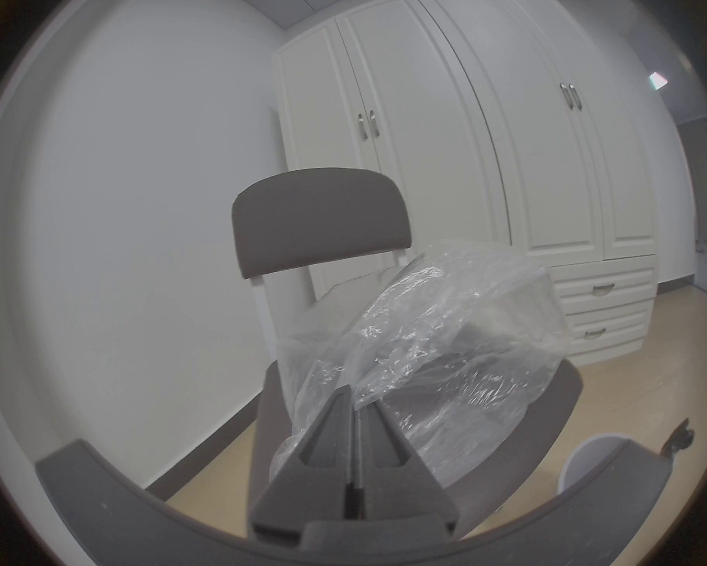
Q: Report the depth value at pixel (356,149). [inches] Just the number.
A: 26.2
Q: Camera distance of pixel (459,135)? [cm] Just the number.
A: 52.2
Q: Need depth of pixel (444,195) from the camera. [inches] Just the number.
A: 23.6
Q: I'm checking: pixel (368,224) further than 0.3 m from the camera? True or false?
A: True
